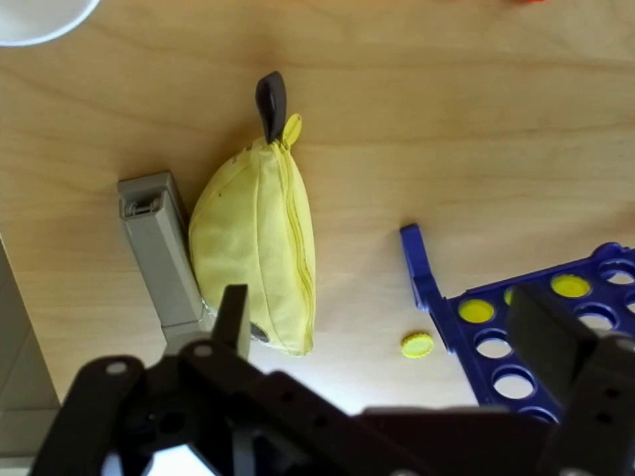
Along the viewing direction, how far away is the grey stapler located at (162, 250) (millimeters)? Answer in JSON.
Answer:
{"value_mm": 320}
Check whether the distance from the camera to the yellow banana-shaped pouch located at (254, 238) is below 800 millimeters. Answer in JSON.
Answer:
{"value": true}
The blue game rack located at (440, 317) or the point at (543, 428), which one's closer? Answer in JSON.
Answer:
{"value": "point at (543, 428)"}
